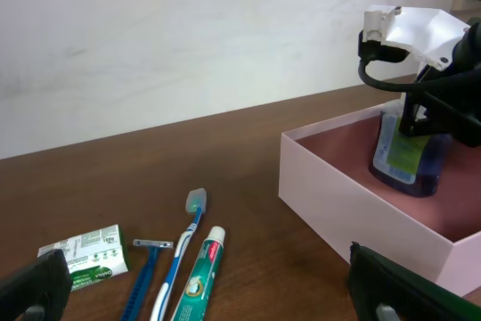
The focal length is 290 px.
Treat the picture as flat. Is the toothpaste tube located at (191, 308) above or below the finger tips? Below.
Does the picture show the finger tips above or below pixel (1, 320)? Above.
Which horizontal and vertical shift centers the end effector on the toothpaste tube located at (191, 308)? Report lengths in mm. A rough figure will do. 16 mm to the left, 147 mm down.
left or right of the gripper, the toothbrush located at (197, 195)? Left.
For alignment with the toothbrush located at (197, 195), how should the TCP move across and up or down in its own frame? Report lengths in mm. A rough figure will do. 17 mm to the left, 135 mm down.
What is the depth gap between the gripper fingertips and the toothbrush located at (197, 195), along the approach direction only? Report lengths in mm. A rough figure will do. 250 mm.
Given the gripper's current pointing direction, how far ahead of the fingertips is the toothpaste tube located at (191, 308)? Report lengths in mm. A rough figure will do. 94 mm.
